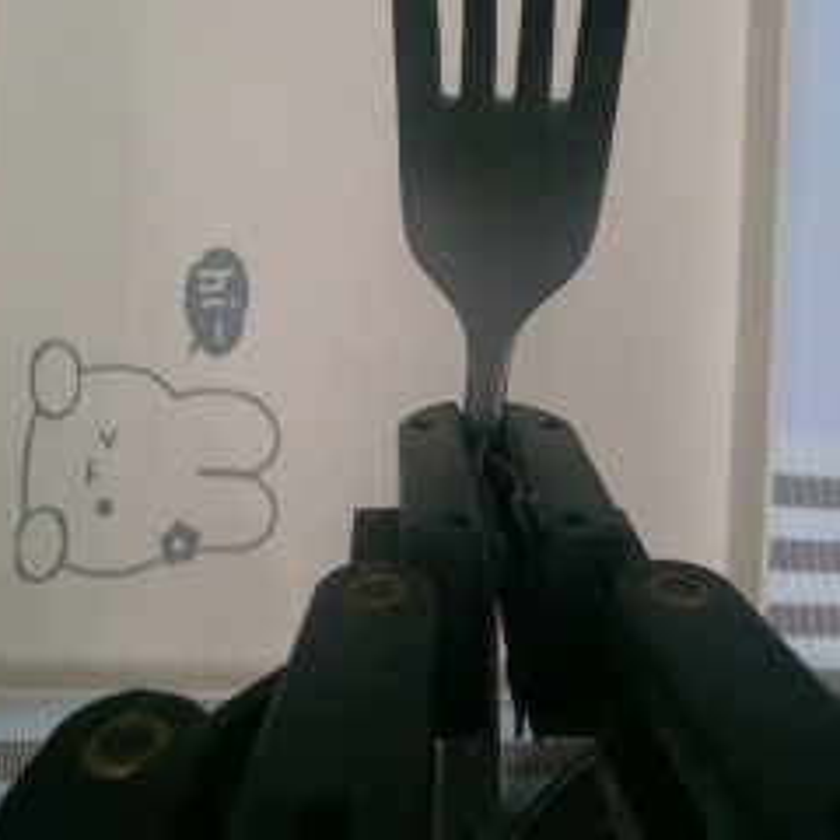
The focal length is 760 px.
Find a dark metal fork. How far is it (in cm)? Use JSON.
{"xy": [505, 183], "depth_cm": 10.1}
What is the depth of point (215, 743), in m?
0.056
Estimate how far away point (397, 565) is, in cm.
7.7
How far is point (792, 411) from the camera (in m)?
0.269
